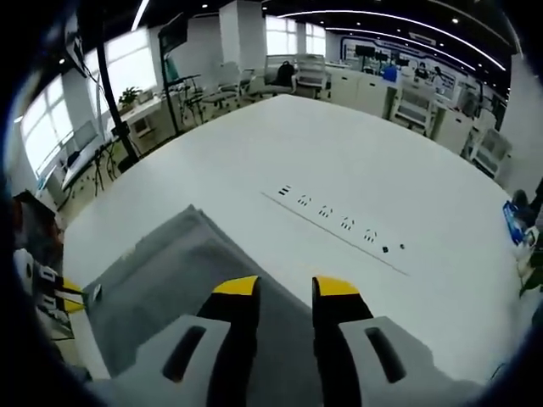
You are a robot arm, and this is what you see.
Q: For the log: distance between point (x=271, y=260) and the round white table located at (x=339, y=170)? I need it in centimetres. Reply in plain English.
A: ~24.2 centimetres
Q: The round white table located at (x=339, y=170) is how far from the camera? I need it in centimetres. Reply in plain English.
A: It's 36.9 centimetres away.
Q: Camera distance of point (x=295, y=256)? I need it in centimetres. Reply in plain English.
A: I'd estimate 23.9 centimetres.
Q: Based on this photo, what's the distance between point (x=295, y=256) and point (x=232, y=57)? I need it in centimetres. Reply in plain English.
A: Around 432.8 centimetres, point to point.
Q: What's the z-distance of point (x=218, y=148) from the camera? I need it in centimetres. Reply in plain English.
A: Roughly 45.6 centimetres from the viewpoint.
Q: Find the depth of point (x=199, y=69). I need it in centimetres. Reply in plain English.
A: The camera is 312.6 centimetres from point (x=199, y=69).
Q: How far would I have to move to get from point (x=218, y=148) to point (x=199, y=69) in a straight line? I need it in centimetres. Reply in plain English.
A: My estimate is 433.3 centimetres.
